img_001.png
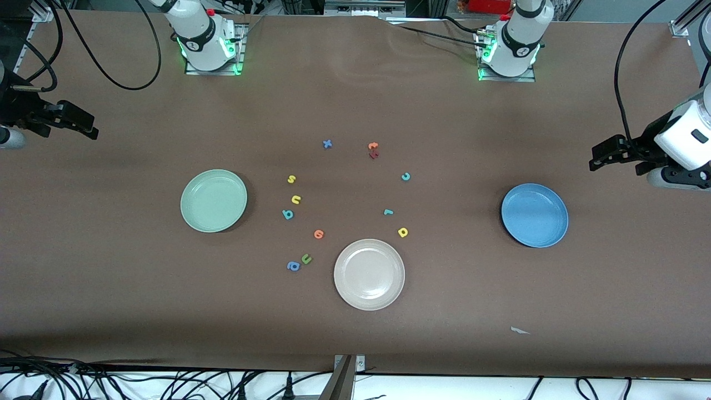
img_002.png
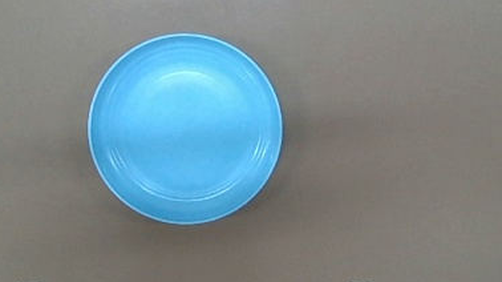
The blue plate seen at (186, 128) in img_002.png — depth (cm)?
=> 54.4 centimetres
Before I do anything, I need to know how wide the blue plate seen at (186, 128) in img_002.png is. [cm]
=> 19.9 centimetres
